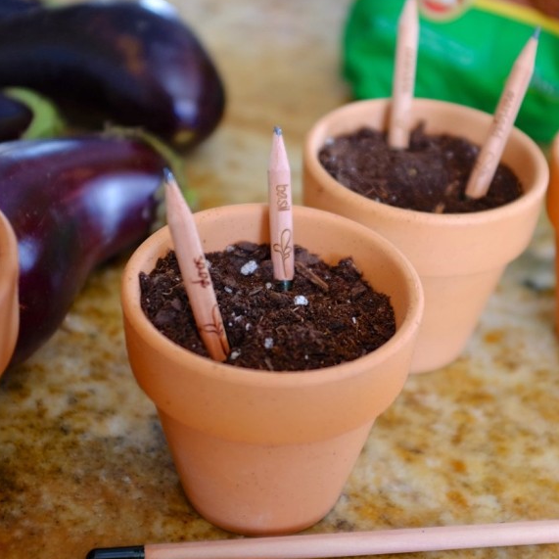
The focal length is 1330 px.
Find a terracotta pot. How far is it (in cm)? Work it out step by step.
Position in the image: (266, 412)
Endpoints: (227, 529), (323, 213)
Apparent span = √((323 − 227)² + (529 − 213)²) = 330 px
Real span ≈ 10.8 cm
Distance from the camera = focal length × real span ÷ apparent span = 1330 × 10.8 ÷ 330 = 43.5 cm
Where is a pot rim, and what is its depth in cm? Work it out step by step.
Position in the image: (259, 375)
Endpoints: (124, 302), (419, 314)
Apparent span = √((419 − 124)² + (314 − 302)²) = 295 px
Real span ≈ 9.5 cm
Distance from the camera = focal length × real span ÷ apparent span = 1330 × 9.5 ÷ 295 = 42.8 cm
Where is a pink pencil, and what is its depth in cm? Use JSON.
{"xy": [372, 543], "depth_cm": 45.2}
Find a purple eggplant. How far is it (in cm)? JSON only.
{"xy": [91, 66], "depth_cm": 65.4}
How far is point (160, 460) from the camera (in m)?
0.491
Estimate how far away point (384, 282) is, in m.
0.467
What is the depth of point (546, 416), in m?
0.531
